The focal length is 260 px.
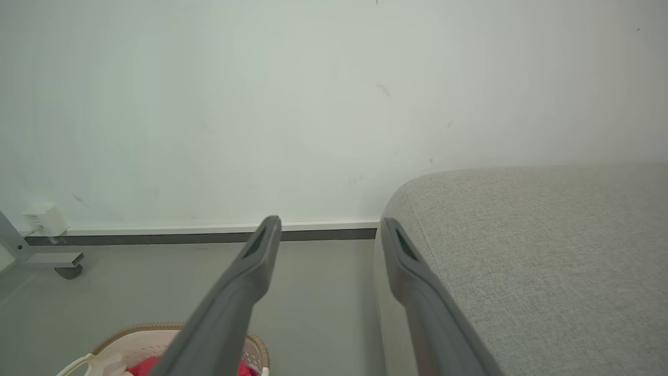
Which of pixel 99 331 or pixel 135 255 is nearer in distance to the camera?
pixel 99 331

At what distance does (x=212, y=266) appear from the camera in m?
0.744

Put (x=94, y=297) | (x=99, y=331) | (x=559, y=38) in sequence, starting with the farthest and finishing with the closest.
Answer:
(x=94, y=297) → (x=99, y=331) → (x=559, y=38)

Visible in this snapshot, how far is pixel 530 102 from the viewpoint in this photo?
0.572m

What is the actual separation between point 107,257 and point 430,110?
3.489 feet

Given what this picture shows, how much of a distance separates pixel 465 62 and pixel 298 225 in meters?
0.589

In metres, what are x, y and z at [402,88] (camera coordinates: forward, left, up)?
(0.565, -0.154, 0.268)

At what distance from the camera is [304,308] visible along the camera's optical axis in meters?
0.614

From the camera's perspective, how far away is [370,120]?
60.7 centimetres

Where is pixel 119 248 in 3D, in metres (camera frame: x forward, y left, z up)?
(0.827, 0.722, -0.137)

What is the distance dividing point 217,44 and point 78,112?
0.421m

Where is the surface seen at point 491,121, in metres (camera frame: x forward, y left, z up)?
(0.599, -0.379, 0.207)

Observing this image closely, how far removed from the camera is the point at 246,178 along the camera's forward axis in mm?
701

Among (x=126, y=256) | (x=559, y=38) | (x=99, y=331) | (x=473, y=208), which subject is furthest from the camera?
(x=126, y=256)

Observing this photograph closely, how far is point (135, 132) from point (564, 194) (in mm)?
879

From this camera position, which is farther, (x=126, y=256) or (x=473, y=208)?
(x=126, y=256)

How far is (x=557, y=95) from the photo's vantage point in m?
0.559

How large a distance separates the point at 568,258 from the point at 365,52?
0.506 m

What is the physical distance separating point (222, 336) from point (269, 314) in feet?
1.978

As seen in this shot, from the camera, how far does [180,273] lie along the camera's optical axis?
2.385ft

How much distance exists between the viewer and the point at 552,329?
7.20 inches

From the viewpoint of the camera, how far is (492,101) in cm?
57.4

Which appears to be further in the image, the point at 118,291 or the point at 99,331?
the point at 118,291
